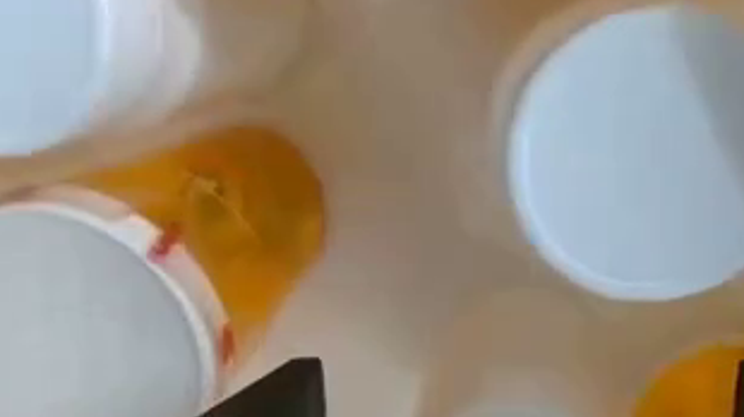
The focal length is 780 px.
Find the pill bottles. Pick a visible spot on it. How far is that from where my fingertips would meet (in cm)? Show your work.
Where the fingertips would meet: pixel (539, 390), depth ≈ 10.9 cm
Pill bottles: pixel (656, 152), depth ≈ 9.3 cm
Ahead = object depth − fingertip depth = 9.3 − 10.9 = -1.6 cm
Right of the fingertips ≈ 1.2 cm
Down from the fingertips ≈ -3.1 cm
Distance = √(ahead² + right² + down²) = √((-1.6)² + 1.2² + (-3.1)²) = 3.7 cm
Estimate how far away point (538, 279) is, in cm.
17.7
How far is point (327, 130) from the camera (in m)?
0.169
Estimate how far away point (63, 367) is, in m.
0.113
